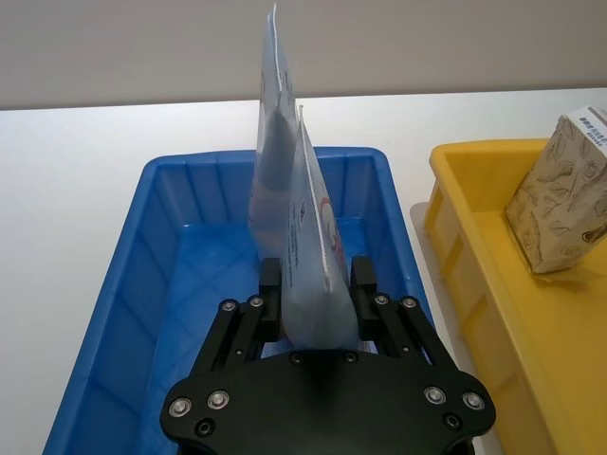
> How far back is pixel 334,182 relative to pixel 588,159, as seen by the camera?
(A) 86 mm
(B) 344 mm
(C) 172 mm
A
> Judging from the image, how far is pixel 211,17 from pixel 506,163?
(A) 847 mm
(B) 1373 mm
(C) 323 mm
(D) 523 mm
C
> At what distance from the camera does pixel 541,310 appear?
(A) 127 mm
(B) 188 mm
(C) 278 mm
C
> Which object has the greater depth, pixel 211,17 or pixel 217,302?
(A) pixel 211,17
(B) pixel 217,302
A
